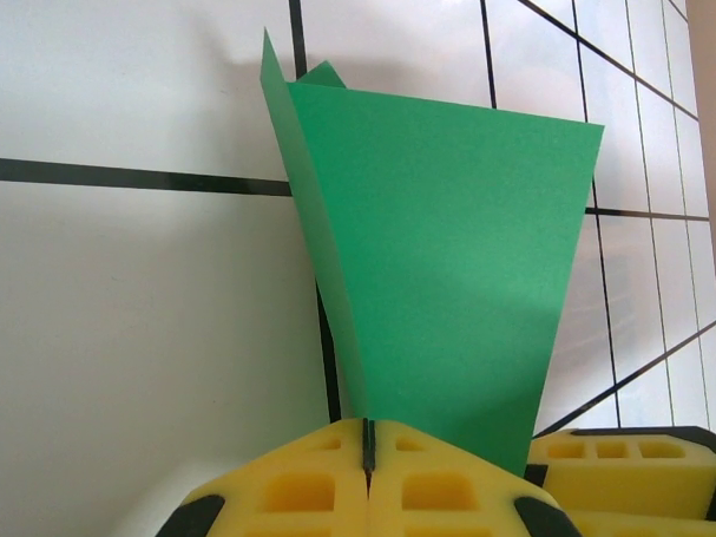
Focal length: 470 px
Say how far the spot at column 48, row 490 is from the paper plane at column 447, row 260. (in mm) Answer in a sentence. The estimated distance from the paper plane at column 447, row 260 to the spot at column 48, row 490 is 91 mm.
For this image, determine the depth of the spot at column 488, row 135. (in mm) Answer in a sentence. Seen from the camera, the spot at column 488, row 135 lies at a depth of 108 mm.
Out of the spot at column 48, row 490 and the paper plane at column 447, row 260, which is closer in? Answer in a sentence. Of the spot at column 48, row 490 and the paper plane at column 447, row 260, the one in front from the camera's view is the spot at column 48, row 490.
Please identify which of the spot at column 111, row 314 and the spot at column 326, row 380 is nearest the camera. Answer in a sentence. The spot at column 111, row 314 and the spot at column 326, row 380 differ in depth, and the closer of them is the spot at column 111, row 314.
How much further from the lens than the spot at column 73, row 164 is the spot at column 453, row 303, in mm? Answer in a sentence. The difference in camera distance, the spot at column 453, row 303 minus the spot at column 73, row 164, is 23 mm.
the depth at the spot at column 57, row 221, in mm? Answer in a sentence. Measured from the camera, the spot at column 57, row 221 is 86 mm away.
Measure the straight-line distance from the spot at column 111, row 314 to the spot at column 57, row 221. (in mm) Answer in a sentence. Going straight from the spot at column 111, row 314 to the spot at column 57, row 221 covers 20 mm.
